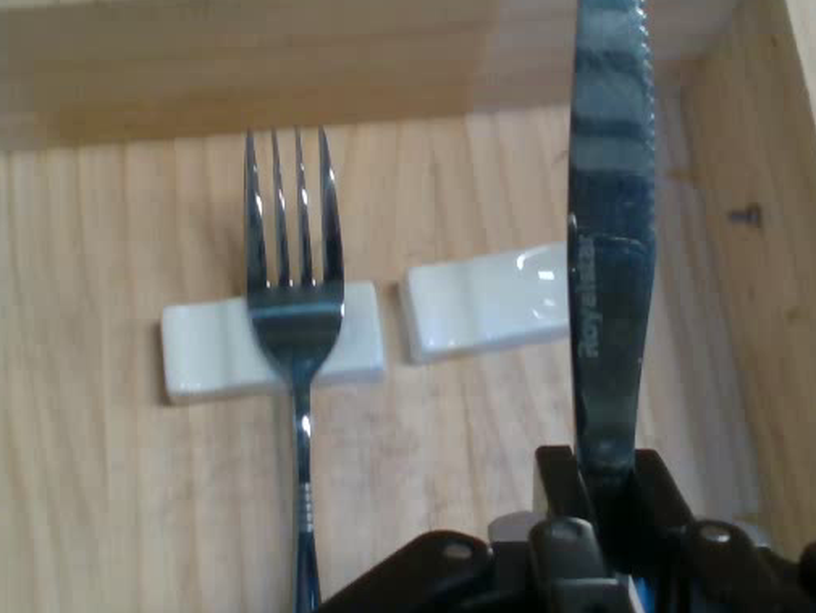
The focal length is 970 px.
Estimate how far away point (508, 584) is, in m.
0.135
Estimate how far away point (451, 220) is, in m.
0.366
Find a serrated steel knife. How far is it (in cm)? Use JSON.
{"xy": [609, 251], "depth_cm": 16.0}
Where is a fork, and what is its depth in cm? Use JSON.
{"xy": [298, 319], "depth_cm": 32.9}
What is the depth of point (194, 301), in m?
0.350
